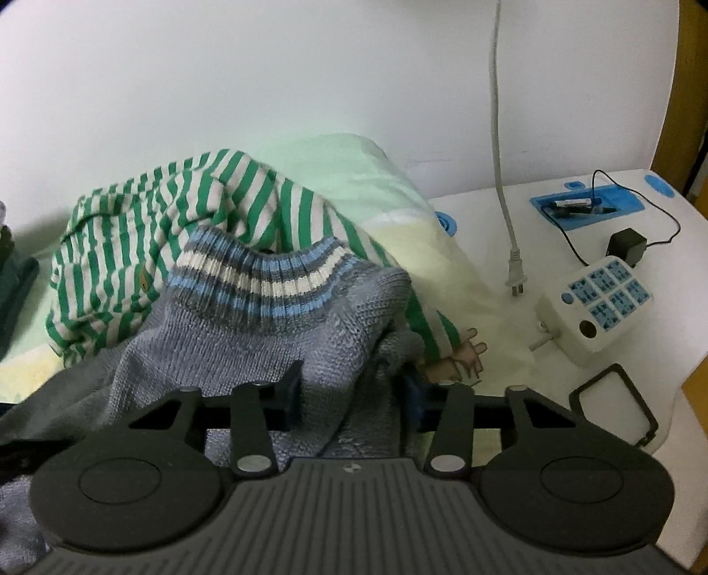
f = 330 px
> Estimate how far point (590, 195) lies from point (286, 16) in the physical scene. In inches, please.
23.4 inches
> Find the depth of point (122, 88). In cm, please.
26.6 centimeters
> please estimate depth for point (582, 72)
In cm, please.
40.3 centimeters
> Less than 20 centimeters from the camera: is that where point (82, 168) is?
no
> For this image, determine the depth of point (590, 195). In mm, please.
500 millimeters
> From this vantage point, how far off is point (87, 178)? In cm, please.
32.0 centimeters
